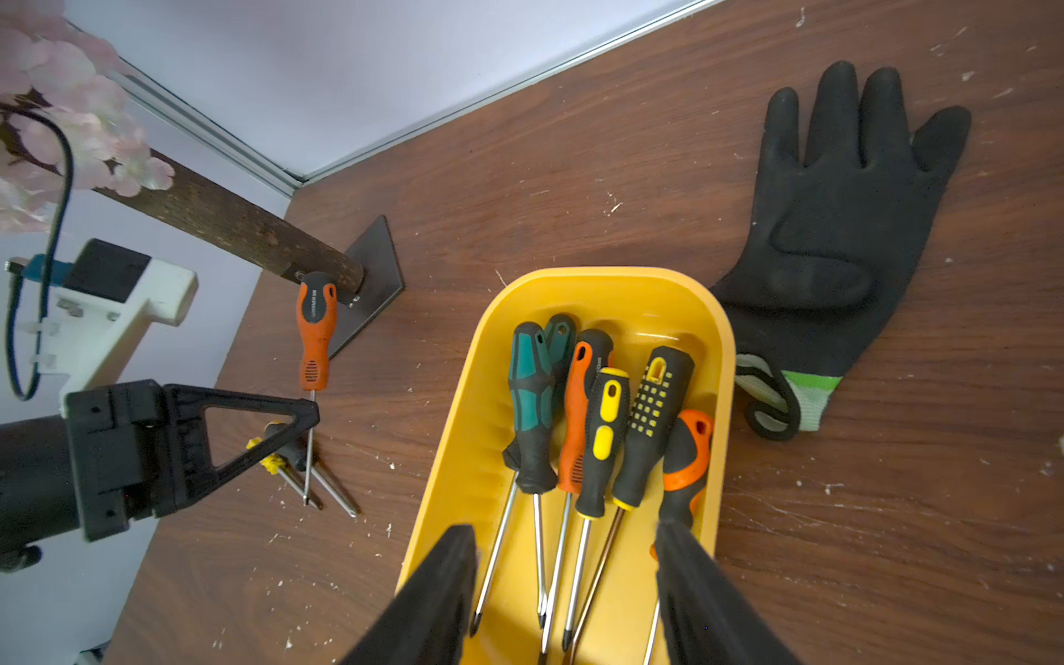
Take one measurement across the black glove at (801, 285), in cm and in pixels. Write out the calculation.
True size: about 22.8 cm
Opposite edges: (747, 422), (889, 67)
Size in the image = sqrt((889 - 747)^2 + (422 - 67)^2) = 382 px
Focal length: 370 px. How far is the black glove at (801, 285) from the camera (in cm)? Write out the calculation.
Depth = focal length * true size / size in the image = 370 * 22.8 / 382 = 22.1 cm
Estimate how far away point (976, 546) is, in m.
0.163
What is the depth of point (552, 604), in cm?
23.4
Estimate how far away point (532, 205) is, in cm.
38.2
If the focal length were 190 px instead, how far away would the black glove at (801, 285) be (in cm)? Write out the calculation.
Depth = focal length * true size / size in the image = 190 * 22.8 / 382 = 11.3 cm
